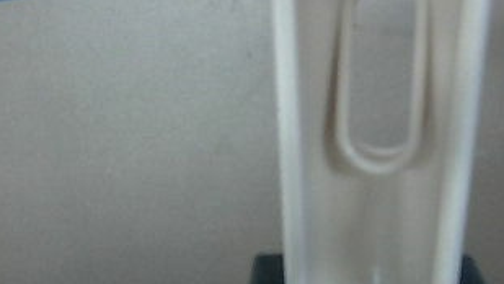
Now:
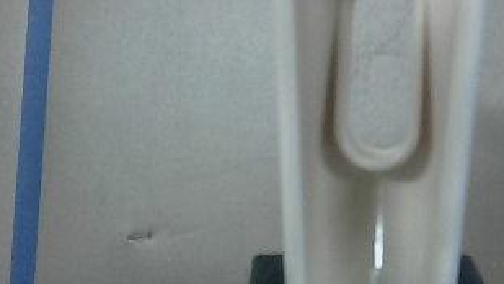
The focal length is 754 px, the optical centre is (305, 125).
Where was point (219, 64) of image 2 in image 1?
[94, 181]
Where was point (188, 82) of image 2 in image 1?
[73, 199]
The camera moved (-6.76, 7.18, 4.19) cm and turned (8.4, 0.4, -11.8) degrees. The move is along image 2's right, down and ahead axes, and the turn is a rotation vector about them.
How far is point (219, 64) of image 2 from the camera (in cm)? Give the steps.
In image 1: (94, 181)
Lens distortion: small
With the camera's turn undone = (94, 181) rotated by (-8.4, -0.4, 11.8) degrees = (66, 247)
Shift in y = 247 - 64 = 183 px
Pixels from centre = 247 - 125 = 122 px
Depth = (focal length × move down - pixels from centre × move ahead) / shift = (754 × 7.18 - 122 × 4.19) / 183 = (5413.72 - 511.18) / 183 = 4902.54 / 183 = 26.8 cm
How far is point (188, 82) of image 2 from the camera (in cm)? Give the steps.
In image 1: (73, 199)
Lens distortion: small
With the camera's turn undone = (73, 199) rotated by (-8.4, -0.4, 11.8) degrees = (40, 261)
Shift in y = 261 - 82 = 179 px
Pixels from centre = 261 - 125 = 136 px
Depth = (focal length × move down - pixels from centre × move ahead) / shift = (754 × 7.18 - 136 × 4.19) / 179 = (5413.72 - 569.84) / 179 = 4843.88 / 179 = 27.1 cm
